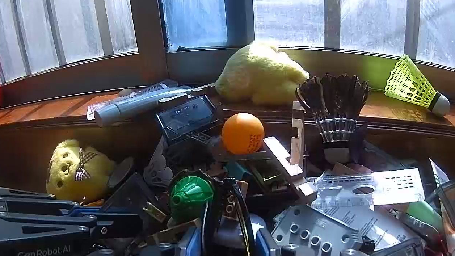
(1) From this photo, how wide is the orange ball? Roughly is fine.
Solution: 4 centimetres
(2) What's the distance to the neon shuttlecock from the camera position? Roughly is fine.
Solution: 25 centimetres
(3) What's the depth to the orange ball? Roughly is fine.
Solution: 24 centimetres
